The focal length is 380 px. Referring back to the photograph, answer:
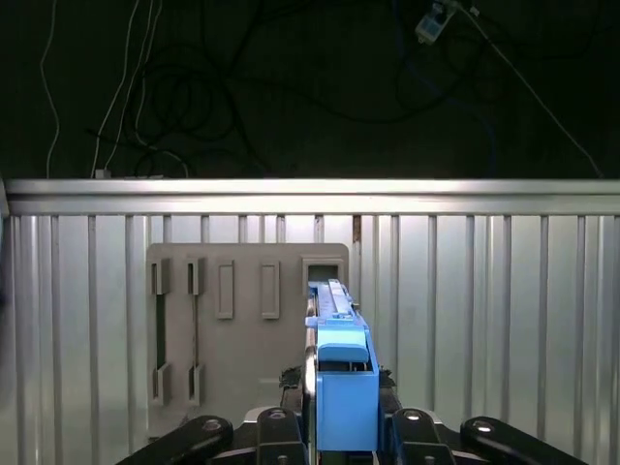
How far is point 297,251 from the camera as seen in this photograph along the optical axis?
39.4 cm

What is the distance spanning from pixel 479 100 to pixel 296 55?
60.3cm

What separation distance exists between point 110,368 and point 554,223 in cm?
49.5

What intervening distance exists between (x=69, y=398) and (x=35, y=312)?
0.323 ft

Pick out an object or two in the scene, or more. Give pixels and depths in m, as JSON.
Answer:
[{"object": "disk", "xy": [339, 373], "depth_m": 0.127}]

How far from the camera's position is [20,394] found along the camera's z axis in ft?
1.323

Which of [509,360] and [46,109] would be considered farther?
[46,109]

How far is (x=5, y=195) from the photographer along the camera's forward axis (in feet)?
1.257

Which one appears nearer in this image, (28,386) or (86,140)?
(28,386)

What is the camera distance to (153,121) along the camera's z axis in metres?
1.233

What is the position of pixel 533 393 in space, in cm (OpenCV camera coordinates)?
(23.9, 16.8, 40.6)

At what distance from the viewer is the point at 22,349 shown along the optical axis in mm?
402

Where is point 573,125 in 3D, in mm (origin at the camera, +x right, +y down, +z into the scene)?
(859, -364, 1231)

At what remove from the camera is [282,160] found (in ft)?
4.046

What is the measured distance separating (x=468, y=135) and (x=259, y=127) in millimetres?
675

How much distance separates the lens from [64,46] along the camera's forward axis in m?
1.239

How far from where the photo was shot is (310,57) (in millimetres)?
1218
